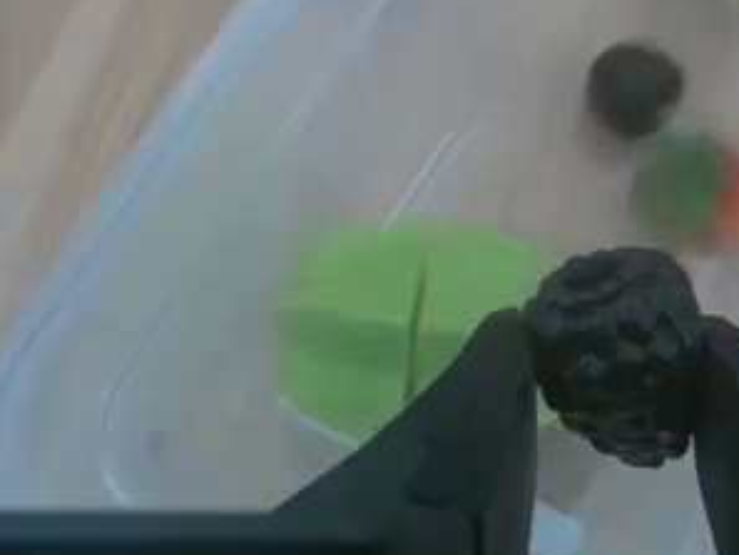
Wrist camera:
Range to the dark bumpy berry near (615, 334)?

Approx. 92mm.

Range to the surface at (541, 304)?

Approx. 99mm.

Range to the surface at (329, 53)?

Approx. 233mm.

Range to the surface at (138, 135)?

Approx. 238mm.

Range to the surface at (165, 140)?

Approx. 236mm.

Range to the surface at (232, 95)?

Approx. 235mm.

